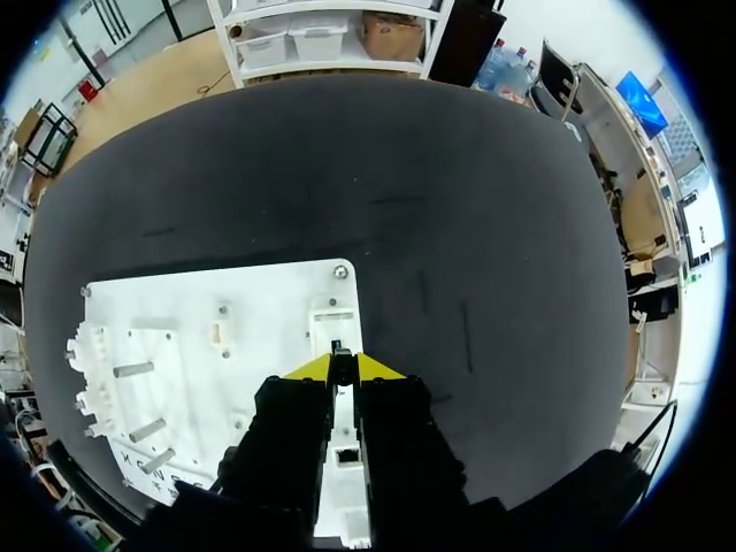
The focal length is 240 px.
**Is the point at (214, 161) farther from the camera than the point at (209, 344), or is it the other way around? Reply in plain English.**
The more distant is the point at (214, 161).

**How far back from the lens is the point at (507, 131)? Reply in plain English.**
The depth is 22.2 centimetres.

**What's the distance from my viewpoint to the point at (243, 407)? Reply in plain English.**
Maybe 13.9 centimetres.

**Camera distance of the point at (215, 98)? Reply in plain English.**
Approximately 20.2 centimetres.

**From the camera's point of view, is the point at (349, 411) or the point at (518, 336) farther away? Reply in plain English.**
That's the point at (518, 336).

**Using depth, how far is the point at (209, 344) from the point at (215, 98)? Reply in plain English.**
About 27.2 centimetres.

